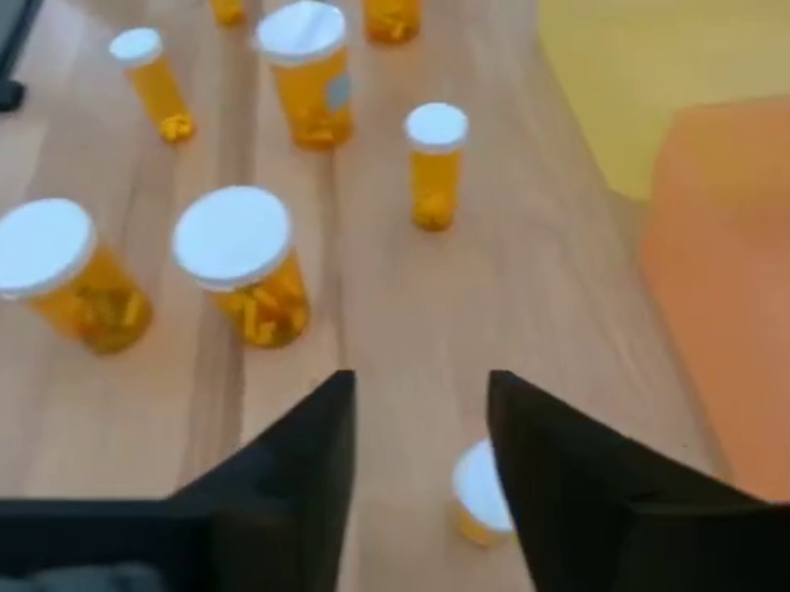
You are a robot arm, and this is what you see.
Estimate the distance between the camera and the small bottle at (476, 494). I need it in cm.

15.5 cm

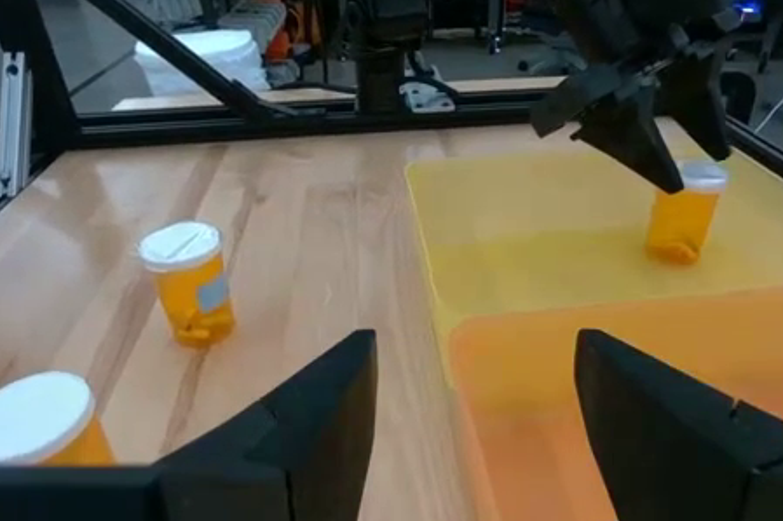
Estimate the distance between the camera and the loose bottles. I need it in cm.

32.3 cm

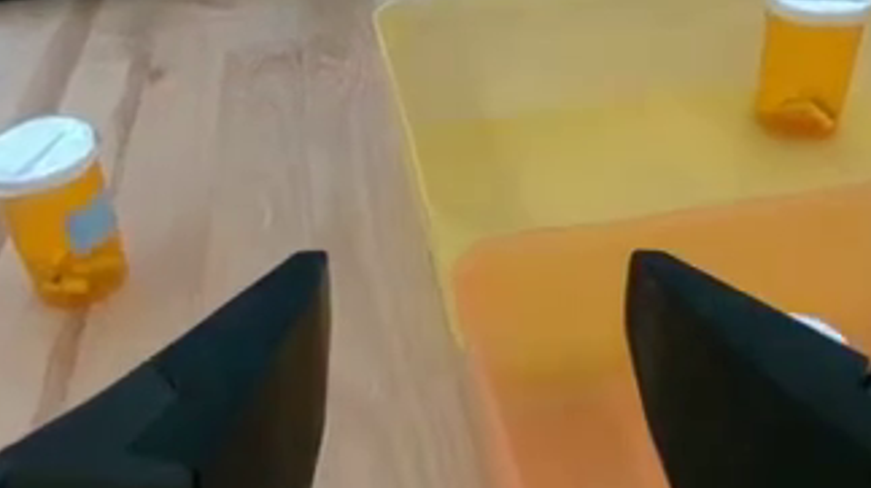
Estimate the distance between the camera and the loose bottles. I need it in cm.

32.7 cm

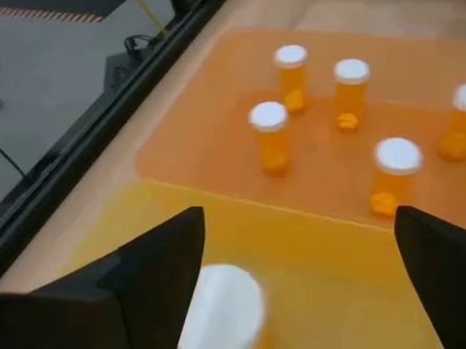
Estimate the distance between the camera and the white cap at (224, 302). I need it in cm.

15.9 cm

